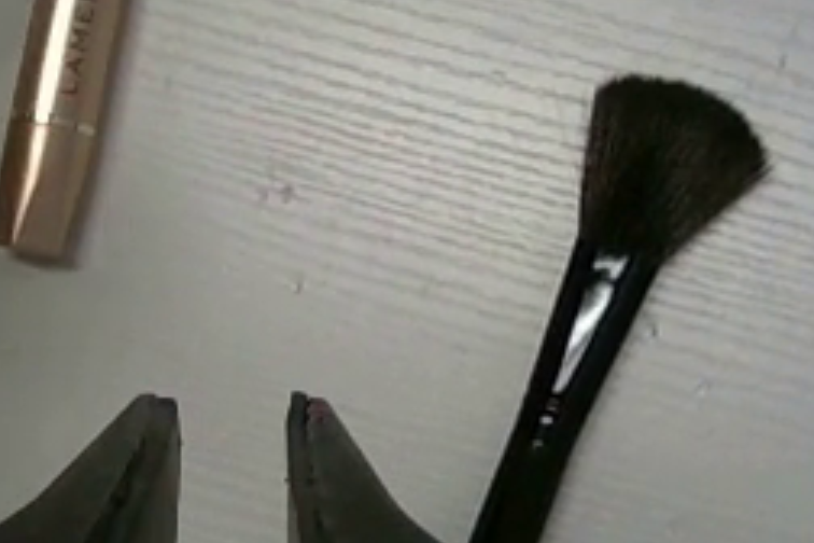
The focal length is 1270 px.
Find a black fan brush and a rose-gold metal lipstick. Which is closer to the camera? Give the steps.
Black fan brush: pixel (676, 153), depth ~ 27.4 cm
Rose-gold metal lipstick: pixel (79, 1), depth ~ 30.5 cm
Depths: 27.4 < 30.5
Closer to the camera: black fan brush
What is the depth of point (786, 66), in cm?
27.8
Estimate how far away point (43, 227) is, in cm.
30.4
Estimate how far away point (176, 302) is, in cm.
31.0
